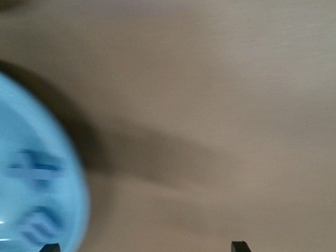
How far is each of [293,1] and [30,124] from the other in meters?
0.193

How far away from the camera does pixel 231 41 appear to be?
0.622 ft

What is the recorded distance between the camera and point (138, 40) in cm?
19.3

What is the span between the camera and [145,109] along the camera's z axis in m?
0.207

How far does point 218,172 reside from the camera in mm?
220

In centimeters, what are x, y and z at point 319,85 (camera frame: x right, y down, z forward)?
(10.2, -2.7, 19.5)

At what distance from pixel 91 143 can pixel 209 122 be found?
9.0cm

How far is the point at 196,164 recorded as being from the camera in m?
0.219

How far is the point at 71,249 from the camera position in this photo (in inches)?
8.86

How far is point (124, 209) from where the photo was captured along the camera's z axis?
0.236 meters

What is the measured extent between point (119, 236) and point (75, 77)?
0.456 feet

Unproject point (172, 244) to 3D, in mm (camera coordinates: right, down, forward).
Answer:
(4, 103, 245)

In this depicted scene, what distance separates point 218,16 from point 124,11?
59 mm

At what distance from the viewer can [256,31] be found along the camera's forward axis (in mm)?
187

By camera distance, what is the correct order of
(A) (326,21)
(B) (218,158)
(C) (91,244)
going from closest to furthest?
(A) (326,21), (B) (218,158), (C) (91,244)

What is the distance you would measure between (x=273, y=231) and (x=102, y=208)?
0.143m

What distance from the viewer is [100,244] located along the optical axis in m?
0.249

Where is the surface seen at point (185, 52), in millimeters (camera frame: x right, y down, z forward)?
(12, -49, 193)

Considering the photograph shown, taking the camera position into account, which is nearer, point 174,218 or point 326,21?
point 326,21

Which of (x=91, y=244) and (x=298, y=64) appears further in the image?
(x=91, y=244)

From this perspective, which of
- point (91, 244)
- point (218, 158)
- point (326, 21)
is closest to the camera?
point (326, 21)

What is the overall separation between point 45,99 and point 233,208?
6.56 inches
